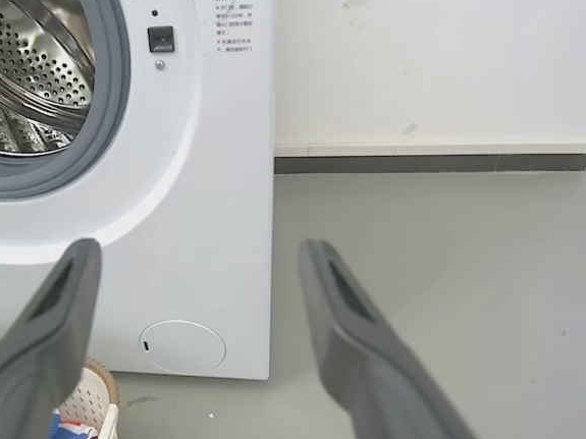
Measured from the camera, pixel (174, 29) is 42.0cm away.
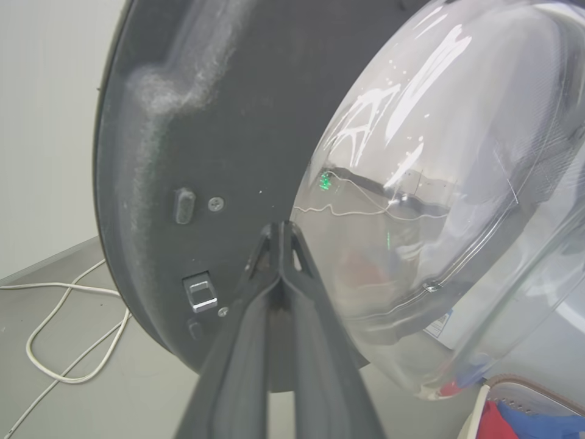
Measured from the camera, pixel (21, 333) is 66.8cm away.
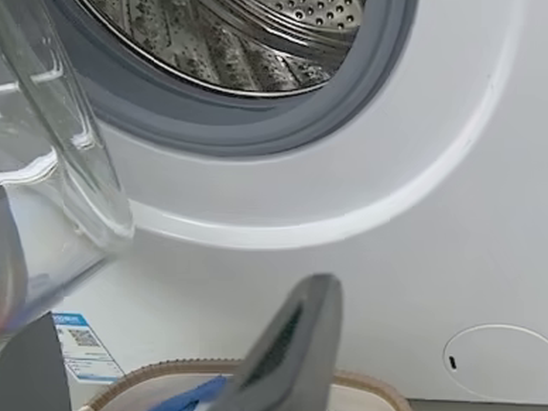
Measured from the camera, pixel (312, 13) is 89.3cm away.
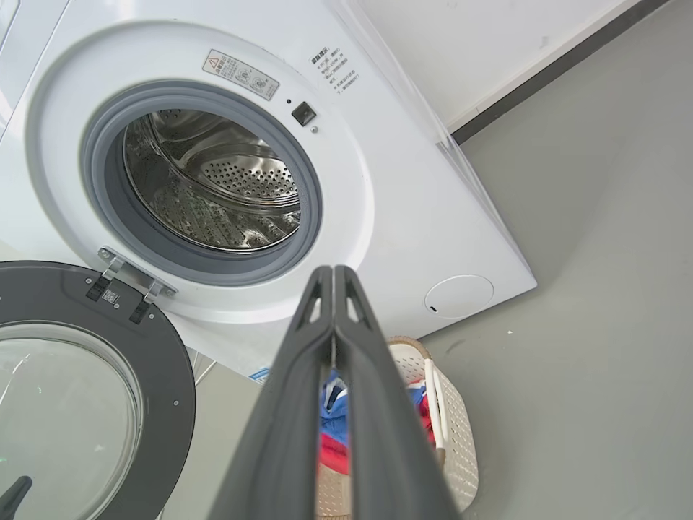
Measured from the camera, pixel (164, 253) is 59.4cm away.
